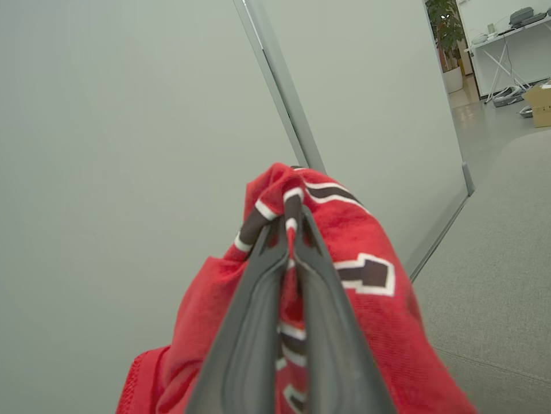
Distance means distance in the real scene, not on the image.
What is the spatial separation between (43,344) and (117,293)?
111 mm

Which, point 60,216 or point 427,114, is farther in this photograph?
point 427,114

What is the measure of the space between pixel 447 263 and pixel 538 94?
225.5 cm

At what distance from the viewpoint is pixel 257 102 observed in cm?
61.7

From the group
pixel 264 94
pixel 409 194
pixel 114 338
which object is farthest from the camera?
pixel 409 194

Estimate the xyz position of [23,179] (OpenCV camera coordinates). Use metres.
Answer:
(-0.340, -0.037, 0.369)

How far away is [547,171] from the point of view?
704mm

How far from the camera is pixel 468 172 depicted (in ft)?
4.343

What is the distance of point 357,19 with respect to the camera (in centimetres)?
82.4

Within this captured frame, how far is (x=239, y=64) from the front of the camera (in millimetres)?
583

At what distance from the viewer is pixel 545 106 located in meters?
1.881

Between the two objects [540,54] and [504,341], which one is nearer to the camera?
[504,341]

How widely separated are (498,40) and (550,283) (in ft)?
12.732

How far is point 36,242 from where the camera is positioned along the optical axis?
38.0cm

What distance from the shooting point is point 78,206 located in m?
0.411

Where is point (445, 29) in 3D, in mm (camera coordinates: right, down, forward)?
(2303, -2403, 3549)

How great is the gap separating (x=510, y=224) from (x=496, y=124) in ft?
8.257

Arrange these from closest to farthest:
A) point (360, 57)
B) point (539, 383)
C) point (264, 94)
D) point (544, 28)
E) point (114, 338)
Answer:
1. point (539, 383)
2. point (114, 338)
3. point (264, 94)
4. point (360, 57)
5. point (544, 28)

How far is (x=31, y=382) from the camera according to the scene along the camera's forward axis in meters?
0.377

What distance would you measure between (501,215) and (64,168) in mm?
873

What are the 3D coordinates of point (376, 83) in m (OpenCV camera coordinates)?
(0.329, -0.403, 0.880)

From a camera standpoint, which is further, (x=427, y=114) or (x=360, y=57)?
(x=427, y=114)

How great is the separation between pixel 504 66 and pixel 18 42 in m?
4.291
